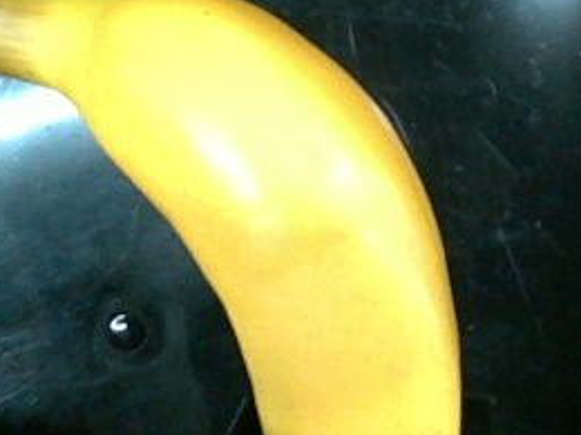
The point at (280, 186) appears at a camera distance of 13 cm.
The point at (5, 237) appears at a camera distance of 24 cm.
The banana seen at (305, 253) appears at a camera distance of 13 cm.
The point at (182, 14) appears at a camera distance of 14 cm.
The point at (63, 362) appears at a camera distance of 24 cm.
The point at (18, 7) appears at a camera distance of 15 cm.
